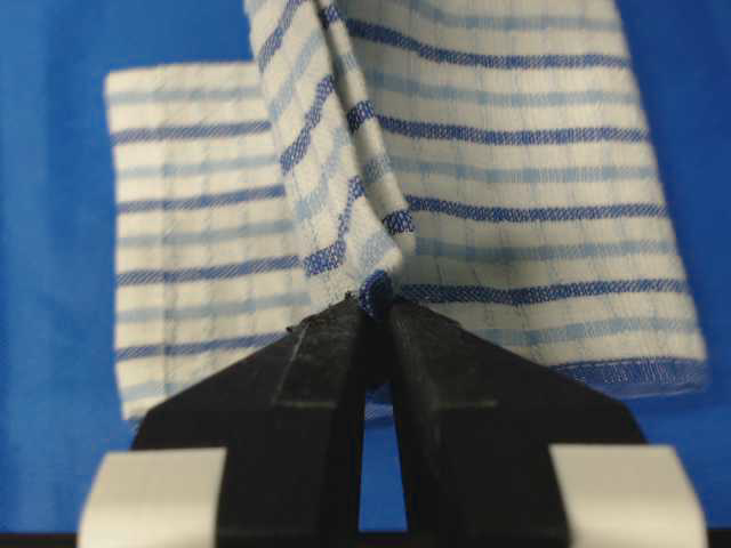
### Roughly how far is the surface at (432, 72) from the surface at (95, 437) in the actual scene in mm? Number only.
171

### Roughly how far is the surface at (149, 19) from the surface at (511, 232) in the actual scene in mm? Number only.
160

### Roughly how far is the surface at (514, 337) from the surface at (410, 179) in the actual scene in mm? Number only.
64

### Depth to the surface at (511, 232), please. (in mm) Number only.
253

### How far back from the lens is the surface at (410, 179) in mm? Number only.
254

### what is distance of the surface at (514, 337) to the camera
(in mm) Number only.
243

